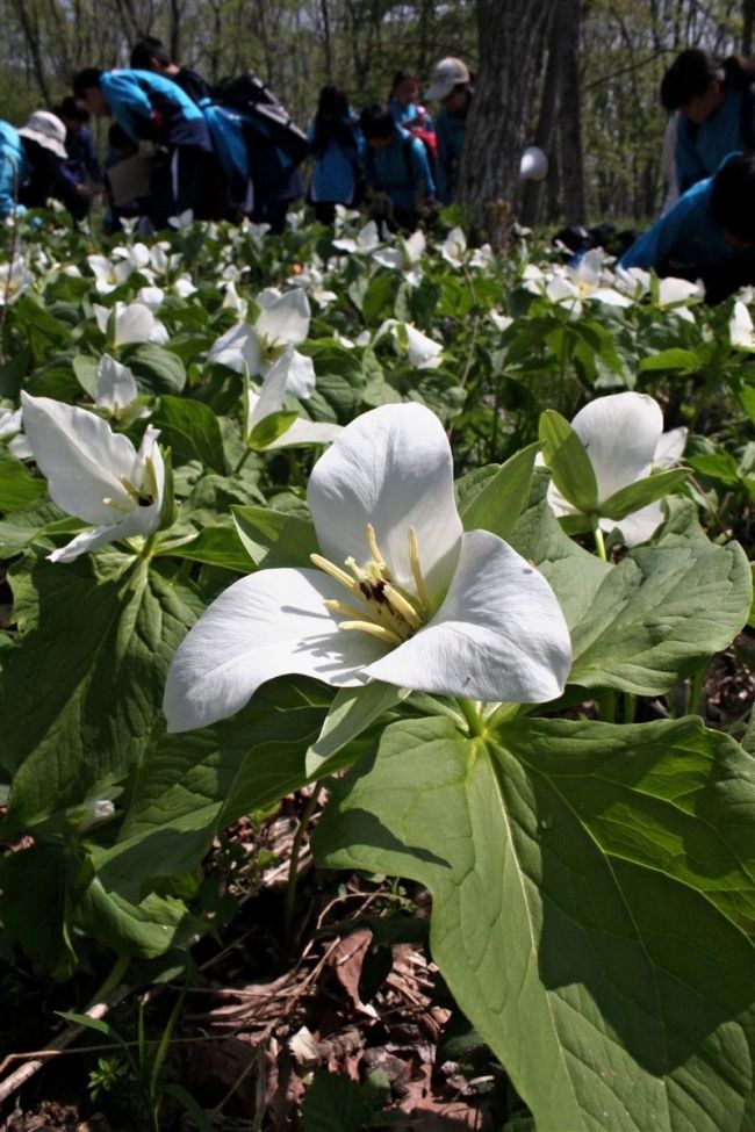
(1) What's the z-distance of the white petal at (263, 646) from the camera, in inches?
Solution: 11 inches
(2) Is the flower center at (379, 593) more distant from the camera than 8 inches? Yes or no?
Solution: yes
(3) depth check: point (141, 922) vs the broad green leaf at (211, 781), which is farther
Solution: point (141, 922)
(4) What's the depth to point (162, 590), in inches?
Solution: 14 inches
